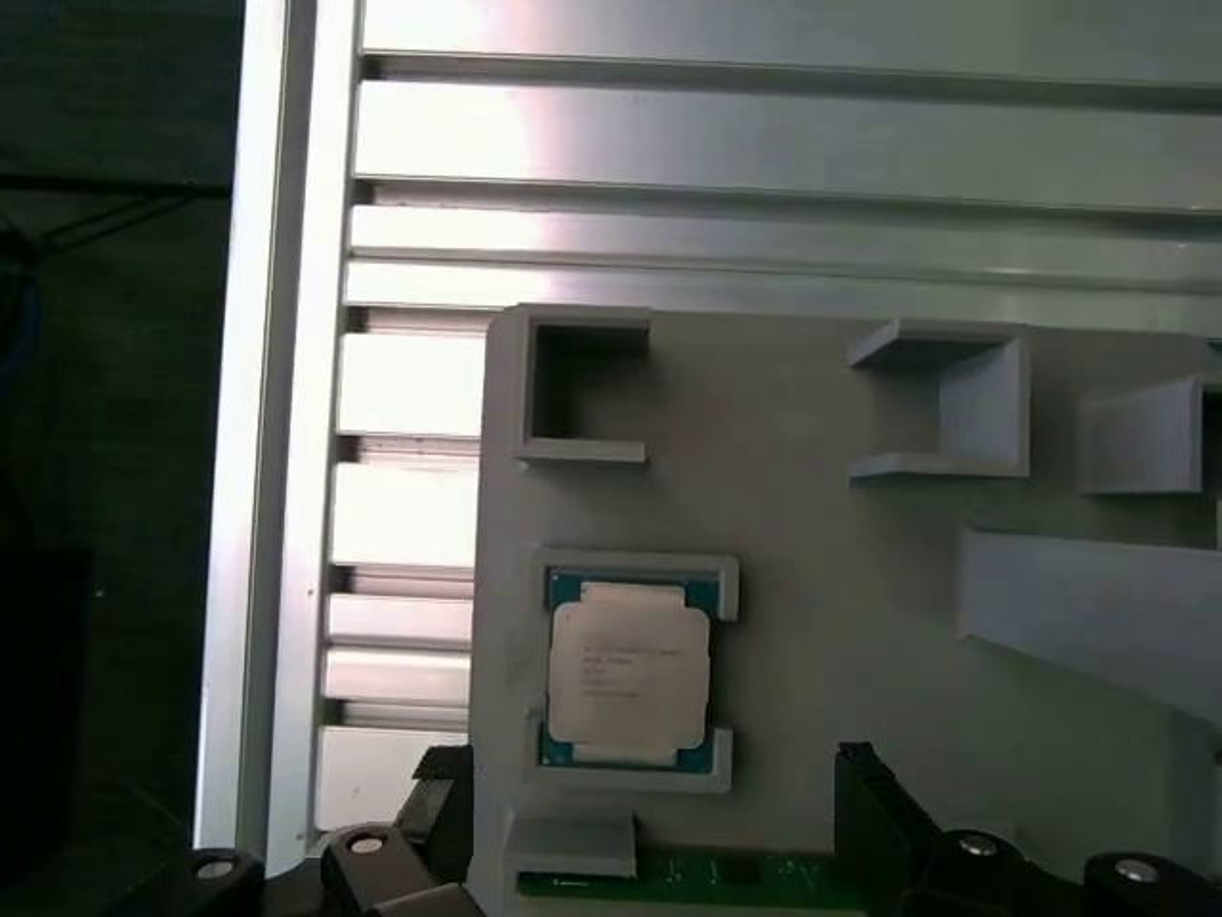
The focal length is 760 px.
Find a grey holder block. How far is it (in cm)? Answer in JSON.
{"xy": [978, 363], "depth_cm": 19.9}
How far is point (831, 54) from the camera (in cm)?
23.4
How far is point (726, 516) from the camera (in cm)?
22.2
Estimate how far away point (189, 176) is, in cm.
110.5
